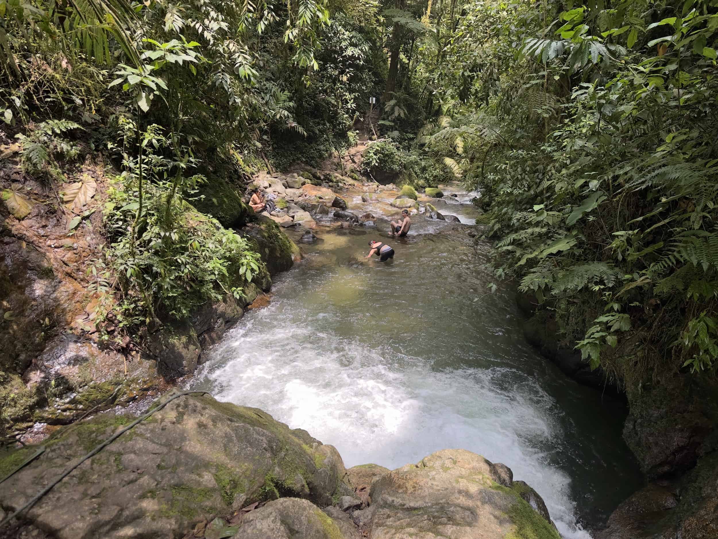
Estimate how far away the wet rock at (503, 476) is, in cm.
314.1
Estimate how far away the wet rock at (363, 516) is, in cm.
253.1
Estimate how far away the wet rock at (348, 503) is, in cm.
267.2
